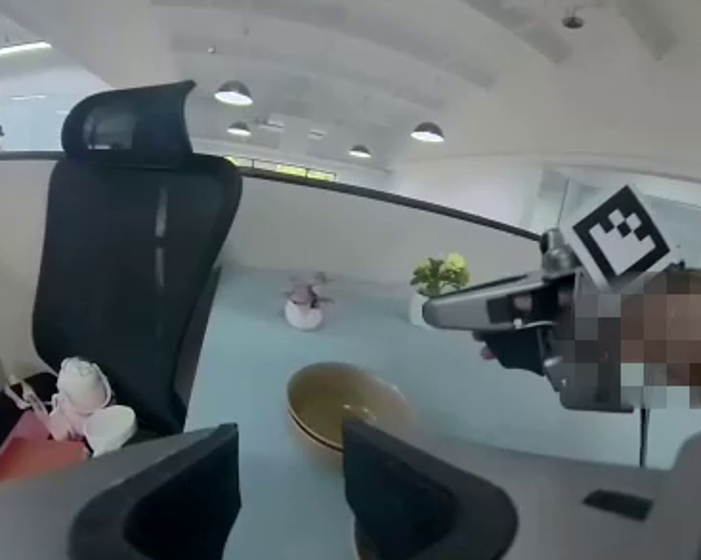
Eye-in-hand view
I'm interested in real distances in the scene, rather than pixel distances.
Operator: how far between the spot at 526,180 and the spot at 461,385
No need to be exact.
Robot: Roughly 4.8 m in a straight line.
Operator: The spot at 335,127 — depth? No need to be exact.
Robot: I'd estimate 5.3 m.
Operator: camera to the spot at 488,369 distance pls
No need to be exact.
Robot: 0.5 m.
Operator: The spot at 405,18 to the spot at 335,127, how far? No need to be exact.
Robot: roughly 2.5 m
Operator: what's the real distance the spot at 140,69 to the spot at 446,404
No need to be exact.
Robot: Looks like 5.3 m.
Operator: What's the range from the camera to the spot at 461,385? No need to be exact.
Robot: About 0.4 m from the camera.
Operator: Which is the closer of the two, the spot at 140,69 or the spot at 446,404?
Robot: The spot at 446,404 is closest.
Operator: Check whether the distance from the camera to the spot at 526,180 exceeds 3 m. True or false?
Robot: true
